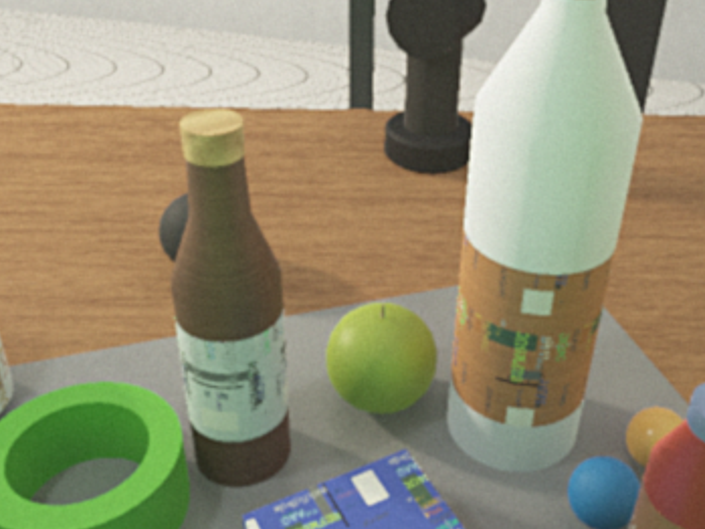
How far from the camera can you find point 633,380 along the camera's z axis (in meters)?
0.595

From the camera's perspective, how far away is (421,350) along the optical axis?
1.766ft

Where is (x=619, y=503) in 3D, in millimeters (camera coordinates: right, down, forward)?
(151, 136, 464)

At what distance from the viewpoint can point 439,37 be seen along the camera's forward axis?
0.767m

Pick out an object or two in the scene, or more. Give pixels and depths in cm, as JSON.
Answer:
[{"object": "bottle", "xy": [542, 225], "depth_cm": 42.2}]

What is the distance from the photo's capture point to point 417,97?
827 millimetres

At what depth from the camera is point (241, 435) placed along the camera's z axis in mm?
496

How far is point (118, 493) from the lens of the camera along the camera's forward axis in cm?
45.9

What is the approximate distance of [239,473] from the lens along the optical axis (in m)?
0.515

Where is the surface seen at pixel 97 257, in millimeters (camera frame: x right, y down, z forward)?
(-214, -7, 727)

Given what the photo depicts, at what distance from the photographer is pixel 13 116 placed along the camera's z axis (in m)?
0.954
